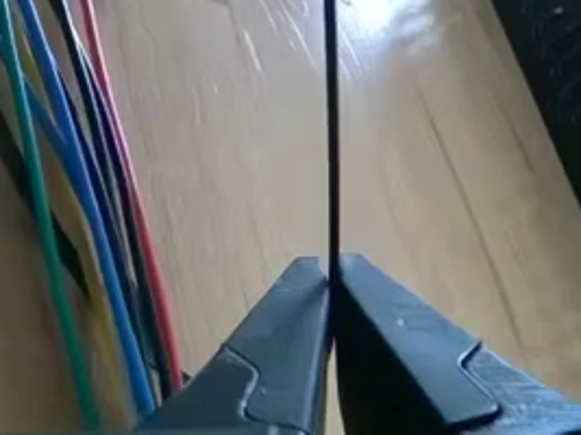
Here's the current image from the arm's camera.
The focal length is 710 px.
The distance from the camera to the surface at (x=573, y=159) comes out to 32.2cm.
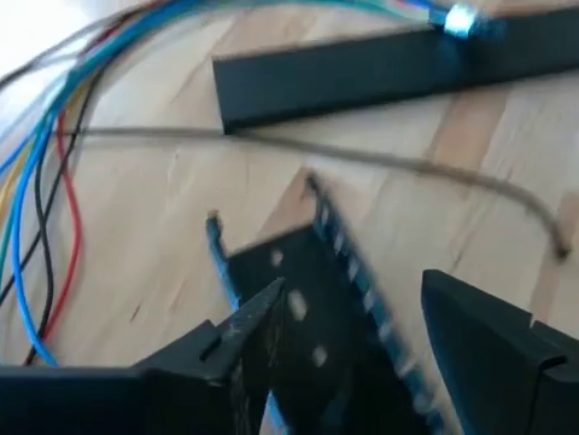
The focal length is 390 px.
The distance from the camera to the surface at (x=101, y=264) comes out to 19.8cm.
